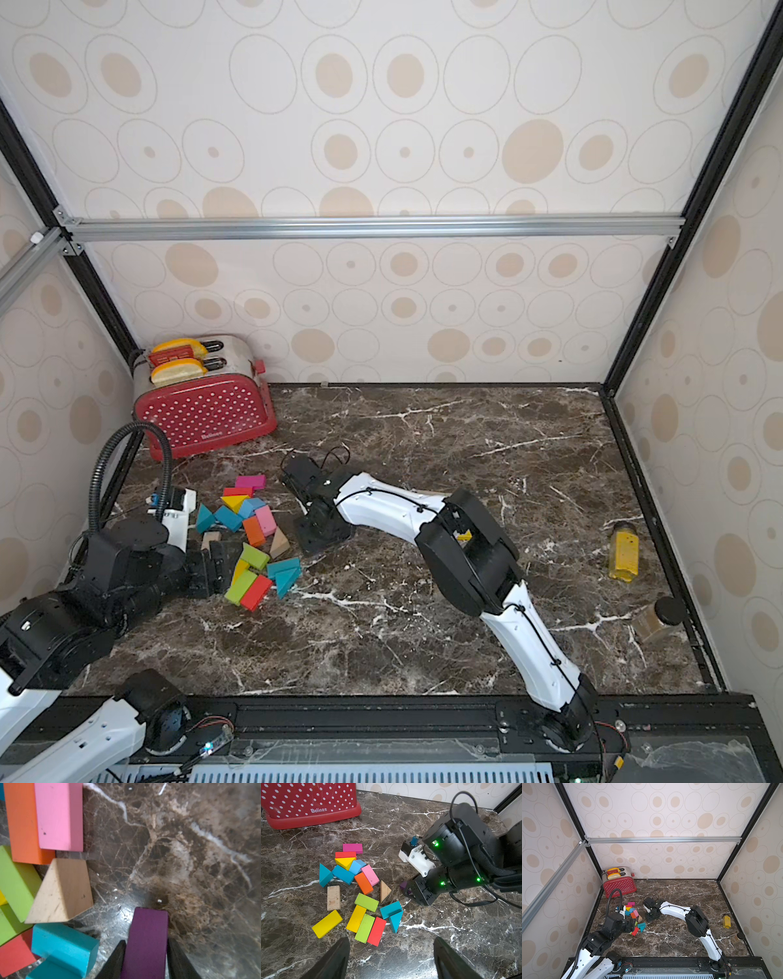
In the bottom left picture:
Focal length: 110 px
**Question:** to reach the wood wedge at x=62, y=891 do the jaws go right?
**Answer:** Nope.

